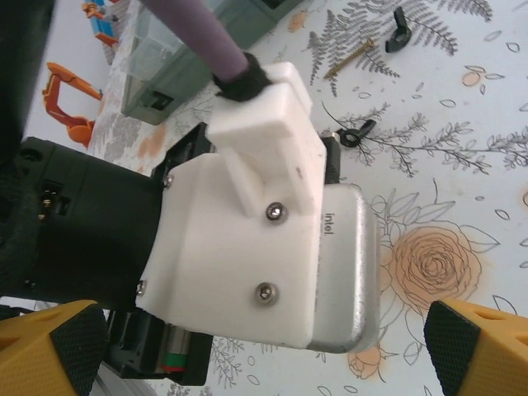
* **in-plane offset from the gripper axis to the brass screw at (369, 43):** 6.5 centimeters right / 6.9 centimeters up
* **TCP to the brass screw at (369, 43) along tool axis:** 15.7 centimeters
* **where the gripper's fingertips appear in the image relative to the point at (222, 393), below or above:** above
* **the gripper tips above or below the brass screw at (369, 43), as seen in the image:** below
